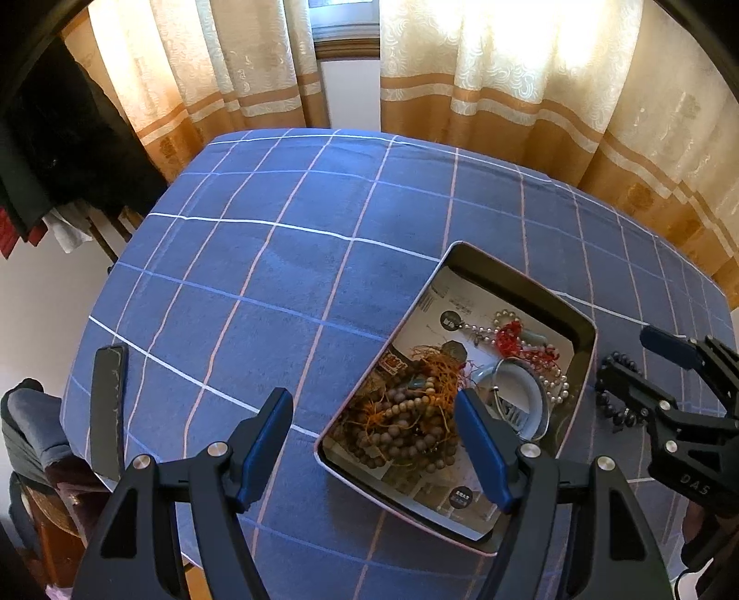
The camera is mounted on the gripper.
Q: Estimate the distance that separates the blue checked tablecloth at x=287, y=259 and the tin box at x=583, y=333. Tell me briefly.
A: Roughly 28.6 cm.
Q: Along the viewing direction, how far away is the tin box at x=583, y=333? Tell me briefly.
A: 19.8 cm, roughly.
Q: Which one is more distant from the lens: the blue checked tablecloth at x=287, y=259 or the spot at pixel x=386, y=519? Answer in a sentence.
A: The blue checked tablecloth at x=287, y=259, it's more distant.
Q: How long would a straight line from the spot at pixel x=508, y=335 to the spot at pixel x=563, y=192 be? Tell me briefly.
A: Around 25.8 cm.
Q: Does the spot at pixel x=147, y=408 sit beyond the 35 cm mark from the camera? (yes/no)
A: no
